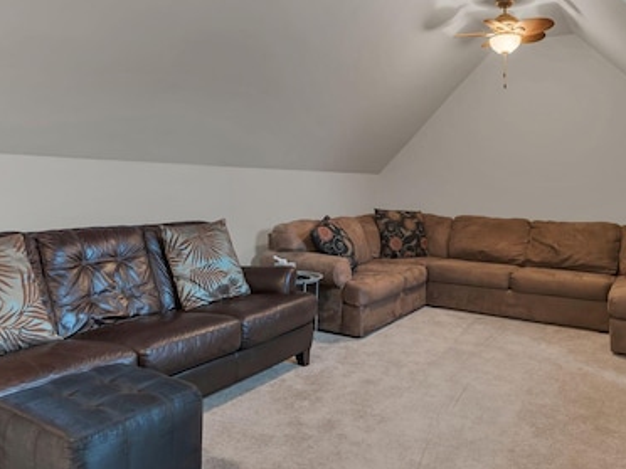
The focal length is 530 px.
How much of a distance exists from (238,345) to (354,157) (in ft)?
10.6

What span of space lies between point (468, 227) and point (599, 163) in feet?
4.73

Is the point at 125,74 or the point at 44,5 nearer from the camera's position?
the point at 44,5

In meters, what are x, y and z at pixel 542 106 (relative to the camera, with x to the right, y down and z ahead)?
(2.42, -1.35, 5.36)

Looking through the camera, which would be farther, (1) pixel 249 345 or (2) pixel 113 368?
(1) pixel 249 345

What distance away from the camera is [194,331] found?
275 cm

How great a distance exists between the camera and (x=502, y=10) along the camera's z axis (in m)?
4.29

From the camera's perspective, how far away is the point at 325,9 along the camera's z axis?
3.44m

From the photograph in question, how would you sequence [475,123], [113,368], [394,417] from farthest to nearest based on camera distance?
[475,123] > [394,417] > [113,368]

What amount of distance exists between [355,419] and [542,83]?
4.23 meters

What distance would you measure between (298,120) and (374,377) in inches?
86.6

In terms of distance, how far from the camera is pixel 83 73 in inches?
112

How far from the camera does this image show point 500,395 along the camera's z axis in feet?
9.95

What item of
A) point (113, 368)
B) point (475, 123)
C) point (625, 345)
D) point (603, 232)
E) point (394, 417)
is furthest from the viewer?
point (475, 123)

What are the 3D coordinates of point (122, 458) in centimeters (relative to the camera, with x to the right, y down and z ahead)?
(-59, 69, 172)

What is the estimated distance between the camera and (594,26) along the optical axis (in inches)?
149

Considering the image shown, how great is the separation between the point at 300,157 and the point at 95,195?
80.1 inches

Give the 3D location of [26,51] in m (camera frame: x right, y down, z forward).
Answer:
(-1.34, -0.87, 2.55)

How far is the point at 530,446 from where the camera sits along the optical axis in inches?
96.4

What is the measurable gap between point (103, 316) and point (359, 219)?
9.96 feet

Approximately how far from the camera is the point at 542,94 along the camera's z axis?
17.5 feet

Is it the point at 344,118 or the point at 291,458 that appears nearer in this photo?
the point at 291,458

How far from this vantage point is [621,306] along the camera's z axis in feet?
11.9
